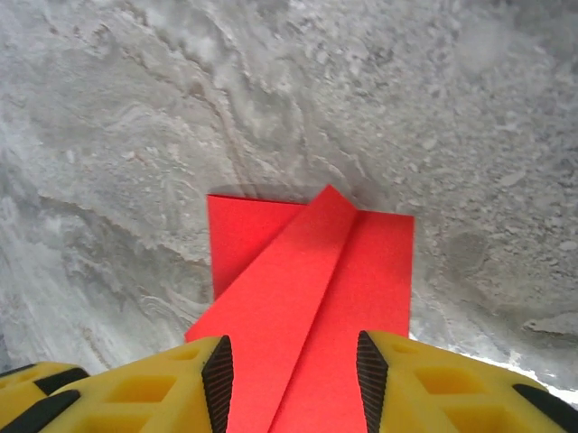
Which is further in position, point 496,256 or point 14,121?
point 14,121

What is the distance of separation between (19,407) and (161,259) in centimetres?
9.7

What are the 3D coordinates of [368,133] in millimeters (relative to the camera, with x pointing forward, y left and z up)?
(111, -25, 27)

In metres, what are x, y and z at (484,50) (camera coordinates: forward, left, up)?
(0.088, -0.049, 0.042)

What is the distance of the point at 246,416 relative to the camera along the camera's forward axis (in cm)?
16.6

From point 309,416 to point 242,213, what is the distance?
0.301 feet

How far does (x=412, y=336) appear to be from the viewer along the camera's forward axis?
11.5 centimetres

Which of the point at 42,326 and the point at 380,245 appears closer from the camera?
the point at 380,245

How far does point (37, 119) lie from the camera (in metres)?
0.276

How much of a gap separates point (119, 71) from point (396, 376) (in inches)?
7.92

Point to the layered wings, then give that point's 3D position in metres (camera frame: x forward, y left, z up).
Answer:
(307,271), at (0.131, -0.006, -0.020)

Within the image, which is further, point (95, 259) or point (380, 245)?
point (95, 259)

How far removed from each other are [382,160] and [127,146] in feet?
0.504

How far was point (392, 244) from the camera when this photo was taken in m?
0.113

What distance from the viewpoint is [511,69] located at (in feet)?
0.280

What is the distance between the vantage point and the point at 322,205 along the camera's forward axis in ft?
0.405

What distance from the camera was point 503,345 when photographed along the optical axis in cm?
9.9

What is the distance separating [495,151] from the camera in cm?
9.1
